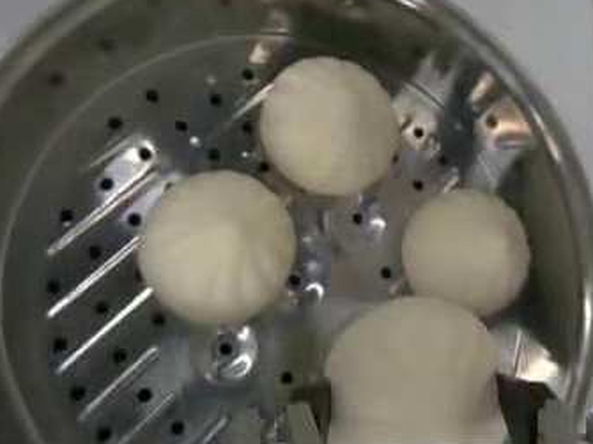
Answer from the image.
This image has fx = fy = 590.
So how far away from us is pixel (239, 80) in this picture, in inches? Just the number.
13.6

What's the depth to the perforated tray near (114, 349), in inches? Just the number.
11.8

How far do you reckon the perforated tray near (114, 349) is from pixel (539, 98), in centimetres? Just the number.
25.3

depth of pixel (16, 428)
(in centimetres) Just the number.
27.3

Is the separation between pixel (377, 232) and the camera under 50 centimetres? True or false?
True.

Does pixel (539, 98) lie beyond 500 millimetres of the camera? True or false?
False.

